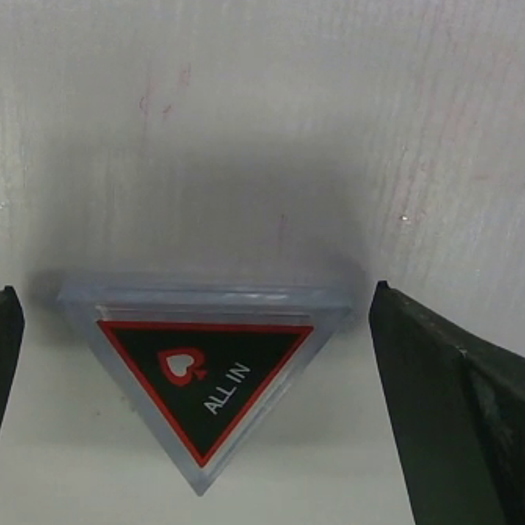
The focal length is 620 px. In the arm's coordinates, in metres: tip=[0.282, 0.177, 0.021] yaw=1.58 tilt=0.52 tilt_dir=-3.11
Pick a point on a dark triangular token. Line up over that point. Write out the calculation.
Dark triangular token: at (204, 373)
Spot straight below the gripper: (196, 300)
Error right in the image ≈ 0.002 m
Error up in the image ≈ -0.019 m
Image right, in the arm's axes = (cos(yaw), sin(yaw)) = (cos(1.58), sin(1.58)) = (-0.009, 1.000)
Image up, in the arm's axes = (-sin(yaw), cos(yaw)) = (-1.000, -0.009)
Move = error right × image right + error up × image up = 0.002 × (-0.009, 1.000) + (-0.019) × (-1.000, -0.009) = (0.019, 0.002) m
Goal = tip + move = (0.282, 0.177) + (0.019, 0.002) = (0.301, 0.179) m
Distance to move = √(0.019² + 0.002²) = 0.019 m
Already lined up (within 0.02 m)? 0.019 < 0.02, so yes
